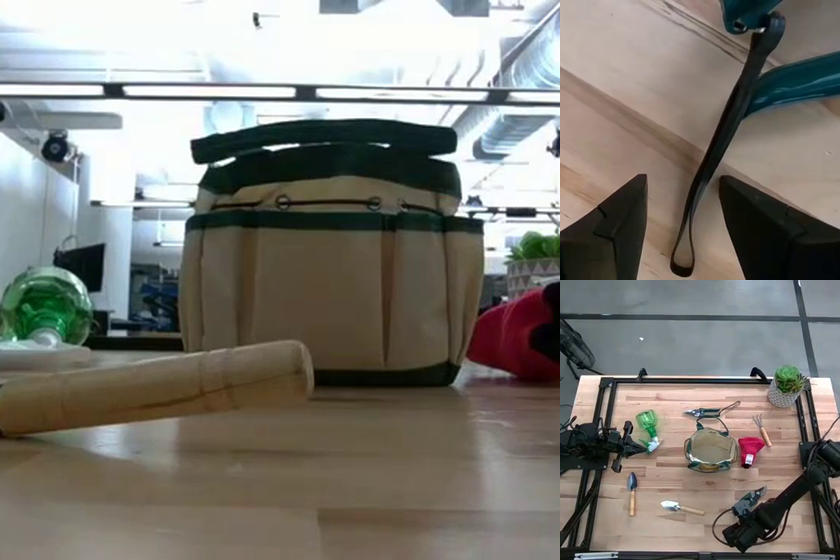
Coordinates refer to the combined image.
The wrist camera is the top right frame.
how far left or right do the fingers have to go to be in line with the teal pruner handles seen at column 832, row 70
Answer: The lateral offset of the teal pruner handles seen at column 832, row 70 from the gripper fingertips is 4.1 cm to the right.
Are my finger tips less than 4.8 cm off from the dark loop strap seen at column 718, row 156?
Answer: yes
